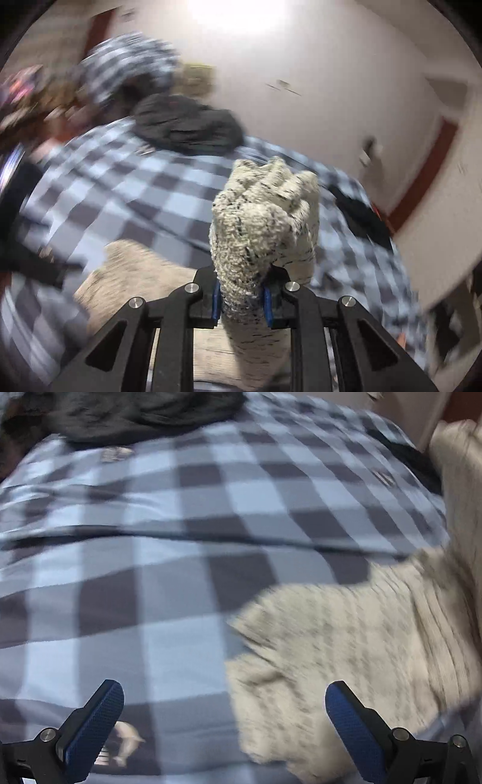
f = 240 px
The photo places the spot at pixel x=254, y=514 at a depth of 13.7 inches.
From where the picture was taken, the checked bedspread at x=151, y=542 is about 11.8 inches away.
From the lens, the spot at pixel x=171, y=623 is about 9.7 inches away.
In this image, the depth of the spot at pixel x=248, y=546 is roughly 12.3 inches.
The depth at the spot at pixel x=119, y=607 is 9.8 inches.
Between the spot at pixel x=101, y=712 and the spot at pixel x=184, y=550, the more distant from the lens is the spot at pixel x=184, y=550.
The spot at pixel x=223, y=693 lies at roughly 8.4 inches from the camera.
